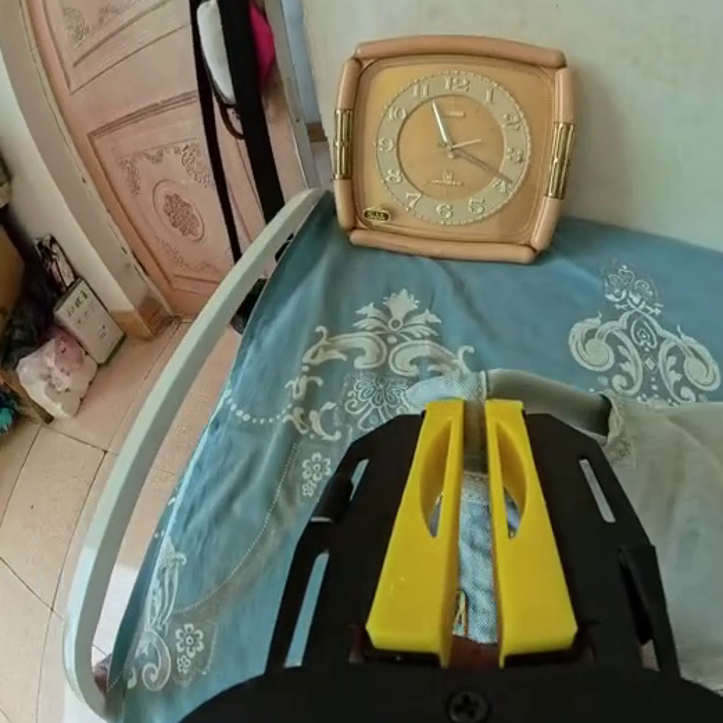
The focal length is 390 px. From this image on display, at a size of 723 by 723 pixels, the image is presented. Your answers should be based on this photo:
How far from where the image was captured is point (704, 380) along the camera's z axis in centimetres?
35.6

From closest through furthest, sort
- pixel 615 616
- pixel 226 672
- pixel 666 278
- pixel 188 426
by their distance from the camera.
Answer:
pixel 615 616
pixel 226 672
pixel 666 278
pixel 188 426

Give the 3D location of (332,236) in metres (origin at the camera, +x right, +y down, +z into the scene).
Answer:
(-0.053, -0.202, 0.635)

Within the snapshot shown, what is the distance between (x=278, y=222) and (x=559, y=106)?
422 mm

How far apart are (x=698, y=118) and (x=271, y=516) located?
0.78 metres

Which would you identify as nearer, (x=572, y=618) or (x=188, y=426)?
(x=572, y=618)

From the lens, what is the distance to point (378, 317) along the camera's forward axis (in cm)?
52.0

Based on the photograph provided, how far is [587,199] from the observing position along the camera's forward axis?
0.56 m

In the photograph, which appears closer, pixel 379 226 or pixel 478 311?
pixel 478 311

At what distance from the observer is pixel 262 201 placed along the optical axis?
649 mm

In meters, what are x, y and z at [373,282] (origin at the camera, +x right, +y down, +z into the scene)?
(0.015, -0.114, 0.566)

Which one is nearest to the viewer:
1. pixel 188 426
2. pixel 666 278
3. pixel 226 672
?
pixel 226 672

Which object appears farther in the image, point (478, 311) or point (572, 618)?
point (478, 311)

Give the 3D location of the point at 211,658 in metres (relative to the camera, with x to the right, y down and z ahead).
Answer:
(-0.166, 0.272, 0.303)

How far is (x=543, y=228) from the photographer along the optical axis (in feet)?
1.63

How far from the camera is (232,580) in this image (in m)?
0.35

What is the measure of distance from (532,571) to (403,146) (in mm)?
603

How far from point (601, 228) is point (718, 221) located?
218 millimetres

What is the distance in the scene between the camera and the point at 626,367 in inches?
15.59

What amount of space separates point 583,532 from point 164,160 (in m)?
1.06

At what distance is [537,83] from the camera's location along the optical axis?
1.410 feet

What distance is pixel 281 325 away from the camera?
0.55 metres

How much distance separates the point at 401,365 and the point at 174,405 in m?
0.26
